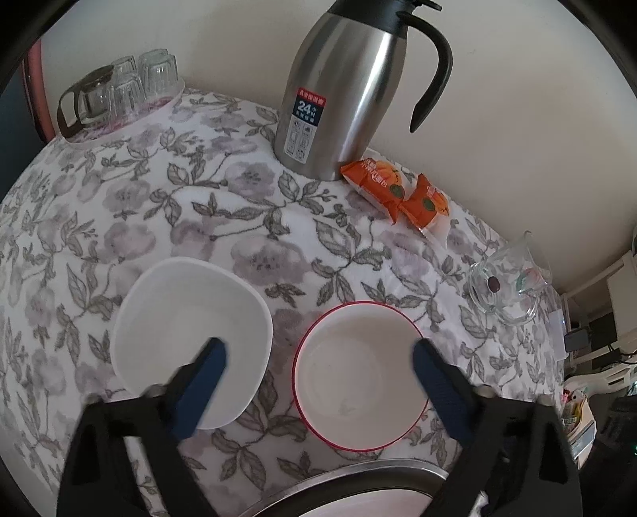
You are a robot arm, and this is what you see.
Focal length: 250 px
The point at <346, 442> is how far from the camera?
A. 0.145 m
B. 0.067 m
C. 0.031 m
A. 0.145 m
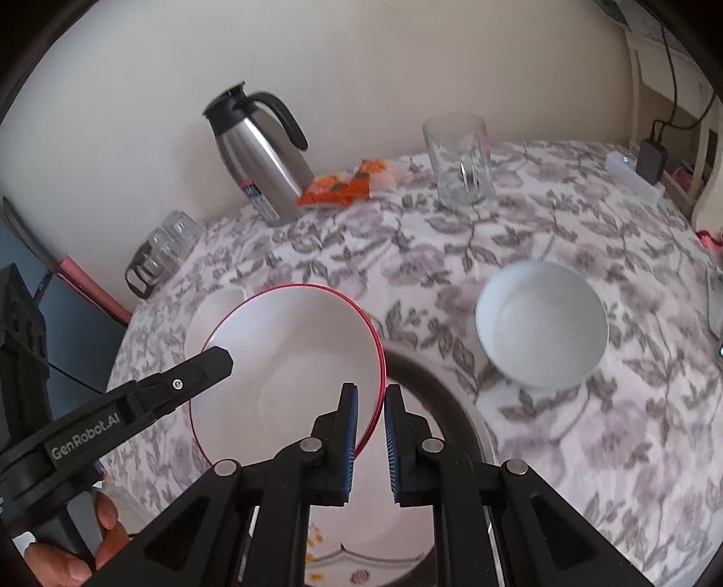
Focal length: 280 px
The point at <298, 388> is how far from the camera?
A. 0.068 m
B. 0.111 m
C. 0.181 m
C. 0.181 m
